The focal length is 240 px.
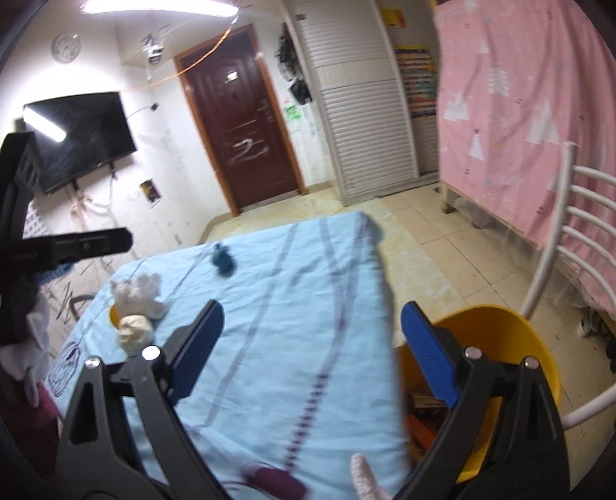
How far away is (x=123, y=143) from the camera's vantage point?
1.196 m

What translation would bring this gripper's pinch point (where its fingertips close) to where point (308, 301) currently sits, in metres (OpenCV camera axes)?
(-0.005, 0.021, 0.096)

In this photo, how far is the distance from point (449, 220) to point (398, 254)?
20.56 inches

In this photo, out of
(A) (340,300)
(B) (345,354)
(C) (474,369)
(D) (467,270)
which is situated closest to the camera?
(C) (474,369)

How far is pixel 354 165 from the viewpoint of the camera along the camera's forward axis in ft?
6.302

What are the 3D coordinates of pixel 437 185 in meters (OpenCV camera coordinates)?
(1.188, -0.538, 1.971)

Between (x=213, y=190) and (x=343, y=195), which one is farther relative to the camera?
(x=213, y=190)

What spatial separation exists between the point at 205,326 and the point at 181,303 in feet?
0.772

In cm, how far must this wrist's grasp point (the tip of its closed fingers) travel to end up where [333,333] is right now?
7.1

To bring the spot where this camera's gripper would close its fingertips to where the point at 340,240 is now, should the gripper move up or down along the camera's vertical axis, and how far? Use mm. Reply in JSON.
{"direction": "up", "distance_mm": 39}

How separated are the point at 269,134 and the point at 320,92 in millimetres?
886

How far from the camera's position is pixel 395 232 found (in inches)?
61.86

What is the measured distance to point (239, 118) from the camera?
2.182m

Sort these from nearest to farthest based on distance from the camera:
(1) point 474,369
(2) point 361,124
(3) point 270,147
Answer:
(1) point 474,369, (2) point 361,124, (3) point 270,147

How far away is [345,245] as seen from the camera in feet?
0.926

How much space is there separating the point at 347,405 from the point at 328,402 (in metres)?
0.014

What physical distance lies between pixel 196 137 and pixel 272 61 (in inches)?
44.69

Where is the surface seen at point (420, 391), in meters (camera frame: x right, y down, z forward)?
(0.191, 0.263, 0.324)

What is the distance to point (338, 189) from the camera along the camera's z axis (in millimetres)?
2017

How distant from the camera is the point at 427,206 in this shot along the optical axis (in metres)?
1.728

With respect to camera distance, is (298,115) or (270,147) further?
(270,147)

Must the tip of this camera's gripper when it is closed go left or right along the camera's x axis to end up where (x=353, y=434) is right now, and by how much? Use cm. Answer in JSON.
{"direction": "right", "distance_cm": 2.5}

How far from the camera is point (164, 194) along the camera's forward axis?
1798 millimetres

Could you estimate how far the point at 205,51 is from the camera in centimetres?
169.1

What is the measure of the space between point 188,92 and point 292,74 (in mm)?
1192

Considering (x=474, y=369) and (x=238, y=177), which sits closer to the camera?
(x=474, y=369)

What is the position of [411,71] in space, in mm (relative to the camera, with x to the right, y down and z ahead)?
(869, -1491, 1530)
